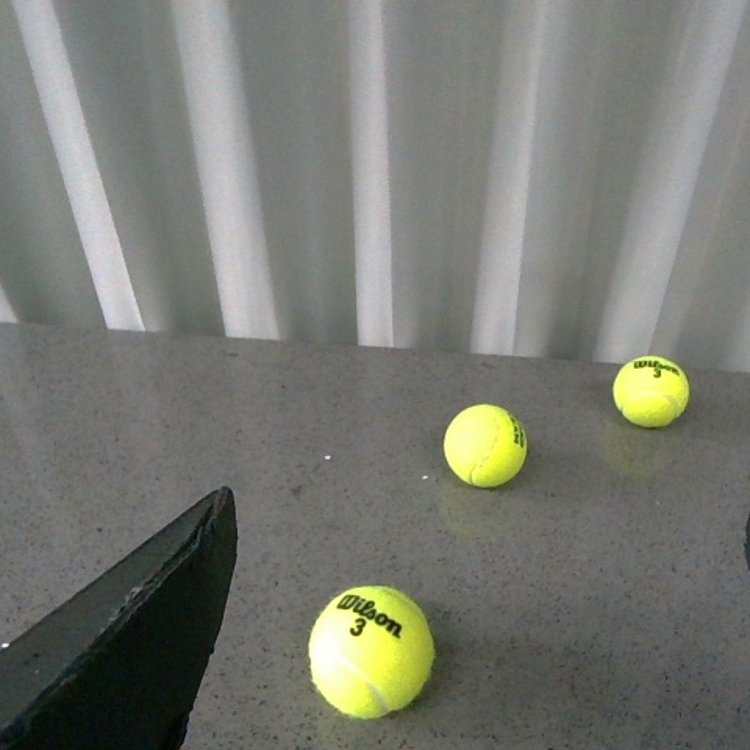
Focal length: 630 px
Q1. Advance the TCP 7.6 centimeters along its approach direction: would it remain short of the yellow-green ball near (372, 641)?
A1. Yep.

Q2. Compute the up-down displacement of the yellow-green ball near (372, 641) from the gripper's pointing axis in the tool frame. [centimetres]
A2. Down by 20.3 centimeters.

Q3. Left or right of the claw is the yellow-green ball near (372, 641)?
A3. Left.

